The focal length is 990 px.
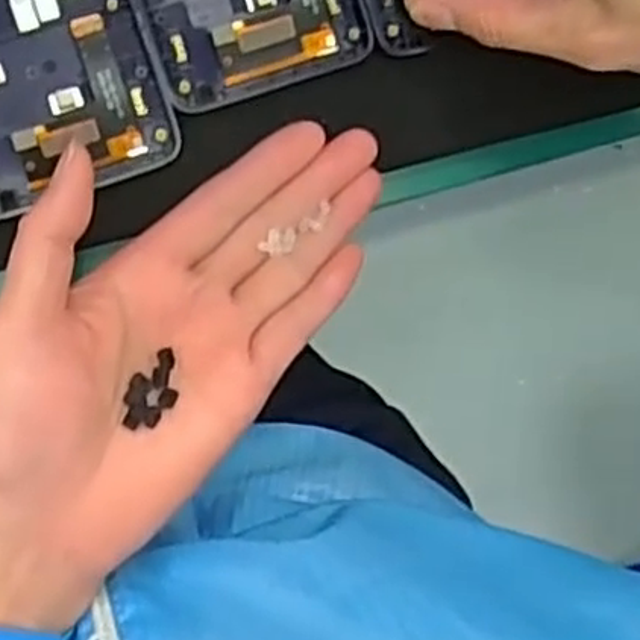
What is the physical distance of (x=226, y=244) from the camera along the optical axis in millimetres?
354

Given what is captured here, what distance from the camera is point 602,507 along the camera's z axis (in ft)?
3.881

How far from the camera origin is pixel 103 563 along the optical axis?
338mm

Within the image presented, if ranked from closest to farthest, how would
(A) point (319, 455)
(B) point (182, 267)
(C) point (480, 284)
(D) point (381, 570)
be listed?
(D) point (381, 570) < (B) point (182, 267) < (A) point (319, 455) < (C) point (480, 284)

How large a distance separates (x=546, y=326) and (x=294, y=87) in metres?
0.800

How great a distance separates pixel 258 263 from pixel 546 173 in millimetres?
776

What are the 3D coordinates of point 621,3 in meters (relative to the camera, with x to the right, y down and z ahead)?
(0.091, -0.097, 0.309)

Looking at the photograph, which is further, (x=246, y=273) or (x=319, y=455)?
(x=319, y=455)

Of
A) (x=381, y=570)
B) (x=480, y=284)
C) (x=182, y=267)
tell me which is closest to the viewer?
(x=381, y=570)

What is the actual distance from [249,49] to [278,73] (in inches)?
0.55

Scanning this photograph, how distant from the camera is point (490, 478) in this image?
3.710 feet

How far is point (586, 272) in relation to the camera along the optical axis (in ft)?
3.670

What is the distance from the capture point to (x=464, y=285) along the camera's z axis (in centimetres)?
108.0

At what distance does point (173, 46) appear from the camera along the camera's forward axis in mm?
351

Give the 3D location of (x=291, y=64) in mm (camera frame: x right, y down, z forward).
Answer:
(-10, -95, 364)

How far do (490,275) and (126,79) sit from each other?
0.778 meters

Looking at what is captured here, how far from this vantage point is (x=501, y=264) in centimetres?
108.2

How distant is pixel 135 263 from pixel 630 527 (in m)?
0.983

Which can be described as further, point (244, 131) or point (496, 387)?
point (496, 387)

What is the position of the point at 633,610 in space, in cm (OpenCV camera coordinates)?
(8.4, 7.8, 28.7)

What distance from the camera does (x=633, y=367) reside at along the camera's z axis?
3.819ft

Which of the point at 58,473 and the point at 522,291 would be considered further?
the point at 522,291

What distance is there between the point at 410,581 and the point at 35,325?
13.9 centimetres
